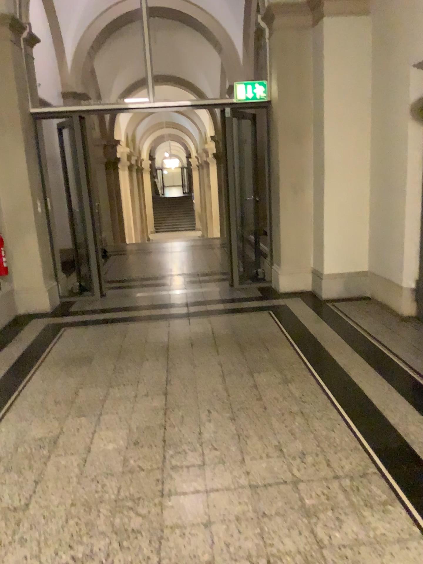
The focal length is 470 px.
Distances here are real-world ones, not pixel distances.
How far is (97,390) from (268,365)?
4.06 ft

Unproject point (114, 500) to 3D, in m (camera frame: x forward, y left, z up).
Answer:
(2.08, 0.44, -0.98)

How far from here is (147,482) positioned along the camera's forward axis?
2.19 m

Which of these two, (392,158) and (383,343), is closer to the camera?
(383,343)

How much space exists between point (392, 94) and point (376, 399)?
2796 mm

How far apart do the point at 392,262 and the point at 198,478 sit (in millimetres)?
3050

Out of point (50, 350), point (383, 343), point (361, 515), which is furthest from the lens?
point (50, 350)

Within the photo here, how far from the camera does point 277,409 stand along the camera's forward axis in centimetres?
280

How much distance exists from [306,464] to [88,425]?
127 centimetres

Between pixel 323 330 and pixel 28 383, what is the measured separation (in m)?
2.45

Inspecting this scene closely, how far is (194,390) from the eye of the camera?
3.12 m

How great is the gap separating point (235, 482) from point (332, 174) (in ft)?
12.0

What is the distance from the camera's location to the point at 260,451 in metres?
2.39

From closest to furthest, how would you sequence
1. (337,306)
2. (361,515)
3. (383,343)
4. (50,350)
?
(361,515)
(383,343)
(50,350)
(337,306)

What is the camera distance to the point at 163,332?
4.34 metres

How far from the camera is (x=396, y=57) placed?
406cm

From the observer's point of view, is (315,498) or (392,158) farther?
(392,158)

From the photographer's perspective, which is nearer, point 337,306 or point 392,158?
point 392,158

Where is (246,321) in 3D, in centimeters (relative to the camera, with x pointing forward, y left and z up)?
(452, -33, -40)

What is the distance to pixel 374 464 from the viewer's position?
2.22 meters

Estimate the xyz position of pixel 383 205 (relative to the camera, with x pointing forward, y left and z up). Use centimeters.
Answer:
(448, -164, 72)

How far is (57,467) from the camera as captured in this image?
2348 mm

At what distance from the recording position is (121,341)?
163 inches
